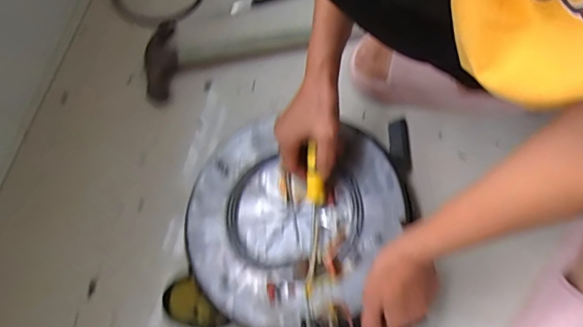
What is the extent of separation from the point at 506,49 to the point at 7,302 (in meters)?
0.64

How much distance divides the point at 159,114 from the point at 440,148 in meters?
0.39

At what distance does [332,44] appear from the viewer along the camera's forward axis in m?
0.46

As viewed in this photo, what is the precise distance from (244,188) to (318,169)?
108mm

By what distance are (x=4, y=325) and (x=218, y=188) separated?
12.83 inches

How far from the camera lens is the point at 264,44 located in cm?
65.0

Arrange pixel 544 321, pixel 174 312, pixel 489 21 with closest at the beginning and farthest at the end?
pixel 489 21 < pixel 544 321 < pixel 174 312

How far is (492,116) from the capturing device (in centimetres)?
58.1

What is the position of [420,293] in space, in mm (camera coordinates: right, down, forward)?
(132, 133, 467)

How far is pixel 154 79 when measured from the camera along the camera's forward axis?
2.084 feet

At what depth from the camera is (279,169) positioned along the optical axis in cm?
55.5

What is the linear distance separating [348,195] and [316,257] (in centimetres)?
8.3

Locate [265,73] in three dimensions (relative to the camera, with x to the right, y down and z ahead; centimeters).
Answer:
(-3.8, -13.1, 64.2)

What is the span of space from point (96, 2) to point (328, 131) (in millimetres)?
491

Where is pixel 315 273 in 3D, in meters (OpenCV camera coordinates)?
(0.026, 0.120, 0.502)

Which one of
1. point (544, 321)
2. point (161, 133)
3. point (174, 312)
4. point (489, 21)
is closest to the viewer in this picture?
point (489, 21)

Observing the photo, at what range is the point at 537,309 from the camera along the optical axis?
499 mm

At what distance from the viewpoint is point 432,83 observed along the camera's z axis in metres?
0.58

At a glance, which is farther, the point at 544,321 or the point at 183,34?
the point at 183,34

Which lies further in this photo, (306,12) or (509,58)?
(306,12)

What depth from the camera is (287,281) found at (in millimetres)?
511

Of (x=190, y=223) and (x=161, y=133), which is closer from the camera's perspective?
(x=190, y=223)

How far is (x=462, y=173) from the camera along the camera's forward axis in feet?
1.93
